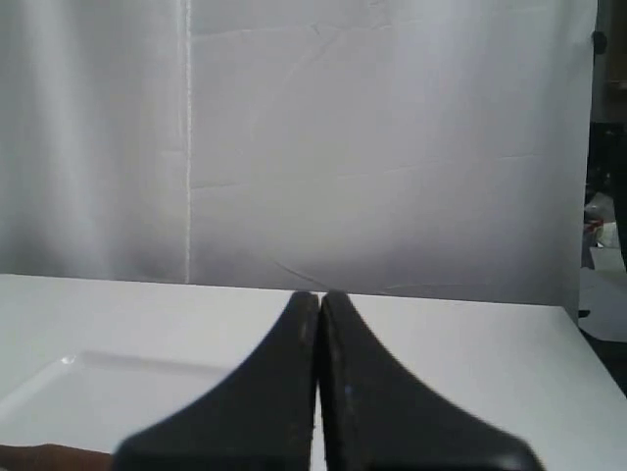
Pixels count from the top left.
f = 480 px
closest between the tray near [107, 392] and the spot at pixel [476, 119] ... the tray near [107, 392]
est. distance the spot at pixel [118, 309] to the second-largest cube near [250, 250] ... no second-largest cube in view
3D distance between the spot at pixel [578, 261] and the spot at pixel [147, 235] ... 736 mm
